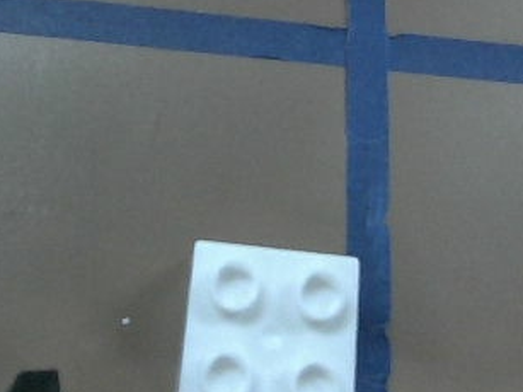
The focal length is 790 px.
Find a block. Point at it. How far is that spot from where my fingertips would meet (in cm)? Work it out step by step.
Where the fingertips would meet: pixel (296, 386), depth ~ 16.0 cm
Block: pixel (271, 312), depth ~ 14.7 cm
Ahead = object depth - fingertip depth = 14.7 - 16.0 = -1.3 cm
Right of the fingertips ~ -0.6 cm
Down from the fingertips ~ -1.8 cm
Distance = sqrt(ahead**2 + right**2 + down**2) = sqrt((-1.3)**2 + (-0.6)**2 + (-1.8)**2) = 2.3 cm
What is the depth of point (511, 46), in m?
0.195
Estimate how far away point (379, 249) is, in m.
0.174
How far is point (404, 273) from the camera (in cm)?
17.3
